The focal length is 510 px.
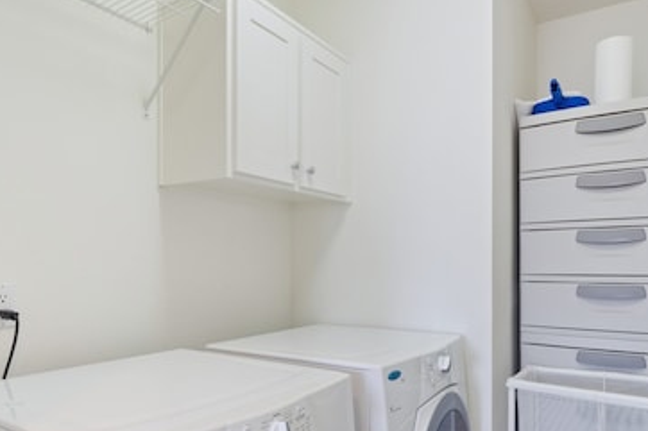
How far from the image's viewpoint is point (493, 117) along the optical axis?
211cm

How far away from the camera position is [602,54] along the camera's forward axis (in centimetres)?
240

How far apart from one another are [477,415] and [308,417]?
1.18 m

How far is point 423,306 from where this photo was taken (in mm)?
2171

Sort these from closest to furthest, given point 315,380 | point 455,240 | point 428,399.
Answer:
point 315,380 < point 428,399 < point 455,240

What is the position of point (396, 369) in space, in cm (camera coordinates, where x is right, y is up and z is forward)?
(21, -44, 144)

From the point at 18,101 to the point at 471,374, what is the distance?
1.83 metres

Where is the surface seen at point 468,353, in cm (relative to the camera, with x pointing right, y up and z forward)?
(57, -55, 203)

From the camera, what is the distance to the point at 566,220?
216cm

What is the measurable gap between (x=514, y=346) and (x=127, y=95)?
187 cm

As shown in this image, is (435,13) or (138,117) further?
(435,13)

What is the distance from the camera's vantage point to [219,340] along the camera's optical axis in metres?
2.06

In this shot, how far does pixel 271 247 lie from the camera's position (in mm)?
2430

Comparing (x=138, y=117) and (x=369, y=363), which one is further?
(x=138, y=117)

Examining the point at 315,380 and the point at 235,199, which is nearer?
the point at 315,380

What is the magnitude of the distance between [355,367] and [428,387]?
35cm

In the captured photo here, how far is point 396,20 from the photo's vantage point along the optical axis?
2.38 meters

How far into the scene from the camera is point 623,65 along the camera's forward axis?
2348mm

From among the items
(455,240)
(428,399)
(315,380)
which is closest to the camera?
(315,380)

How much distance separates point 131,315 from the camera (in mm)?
1708

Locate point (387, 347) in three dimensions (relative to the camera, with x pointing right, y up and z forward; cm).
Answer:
(21, -45, 170)

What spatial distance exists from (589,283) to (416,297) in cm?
68

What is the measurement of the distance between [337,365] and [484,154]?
111 centimetres
